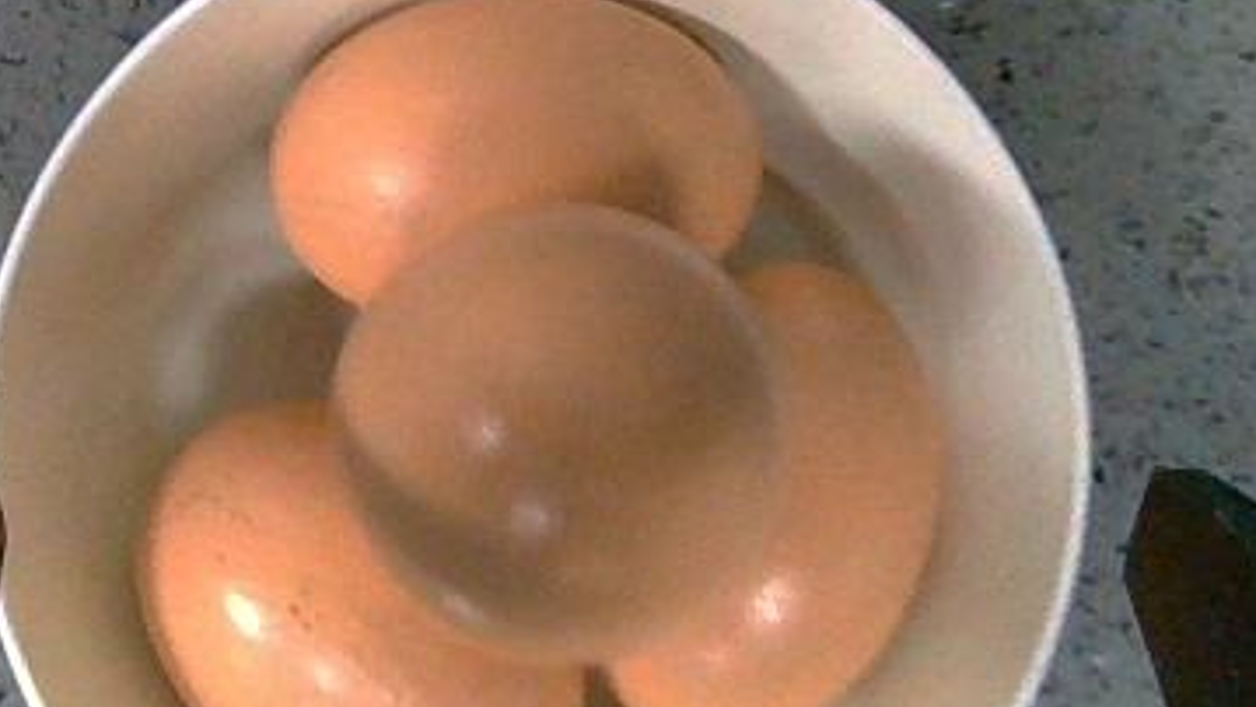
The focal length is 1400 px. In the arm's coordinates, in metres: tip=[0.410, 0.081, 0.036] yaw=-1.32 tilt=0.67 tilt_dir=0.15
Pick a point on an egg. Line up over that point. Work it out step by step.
Egg: at (558, 432)
Where the gripper would land: (497, 483)
Gap right in the picture ~ 0.004 m
Gap up in the picture ~ 0.005 m
Picture right, in the arm's axes = (cos(yaw), sin(yaw)) = (cos(-1.32), sin(-1.32)) = (0.248, -0.969)
Picture up, in the arm's axes = (-sin(yaw), cos(yaw)) = (0.969, 0.248)
Move = gap right * picture right + gap up * picture up = 0.004 * (0.248, -0.969) + 0.005 * (0.969, 0.248) = (0.006, -0.003) m
Target = tip + move = (0.410, 0.081) + (0.006, -0.003) = (0.416, 0.078) m
Distance to move = sqrt(0.006**2 + (-0.003)**2) = 0.007 m
Lined up before moving (within 0.02 m)? 0.007 < 0.02, so yes
